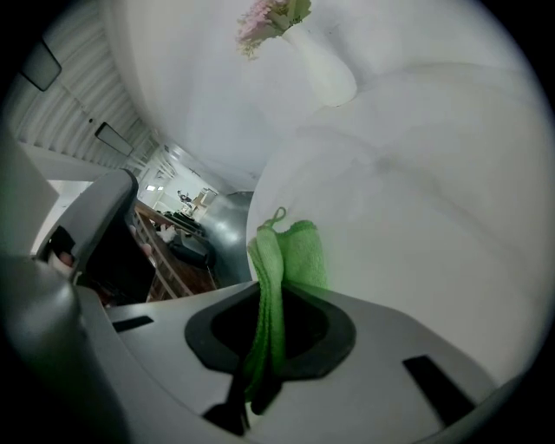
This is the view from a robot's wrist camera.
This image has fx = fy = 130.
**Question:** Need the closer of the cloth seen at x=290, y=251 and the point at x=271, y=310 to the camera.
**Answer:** Looks like the point at x=271, y=310.

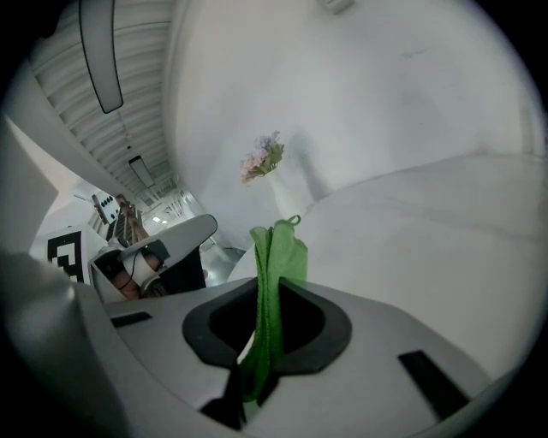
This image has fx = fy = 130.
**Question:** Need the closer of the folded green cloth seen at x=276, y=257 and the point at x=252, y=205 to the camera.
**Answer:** Looks like the folded green cloth seen at x=276, y=257.

